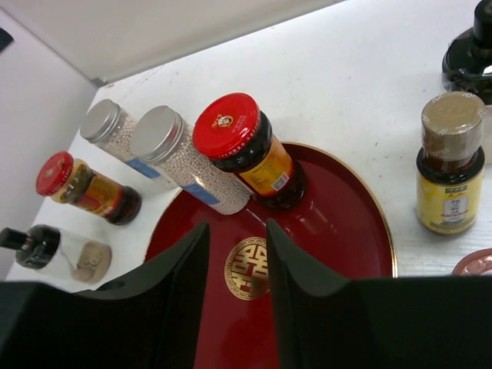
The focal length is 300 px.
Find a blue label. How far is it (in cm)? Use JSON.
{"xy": [195, 190], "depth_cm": 32.5}
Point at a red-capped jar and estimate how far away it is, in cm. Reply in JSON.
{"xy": [233, 134], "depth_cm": 24.7}
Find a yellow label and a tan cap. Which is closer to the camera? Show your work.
Yellow label: pixel (267, 178), depth ~ 29.2 cm
Tan cap: pixel (453, 115), depth ~ 15.3 cm
Depths: 15.3 < 29.2
Answer: tan cap
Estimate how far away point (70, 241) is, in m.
0.42
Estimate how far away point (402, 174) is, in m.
0.30
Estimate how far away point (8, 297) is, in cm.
3.3
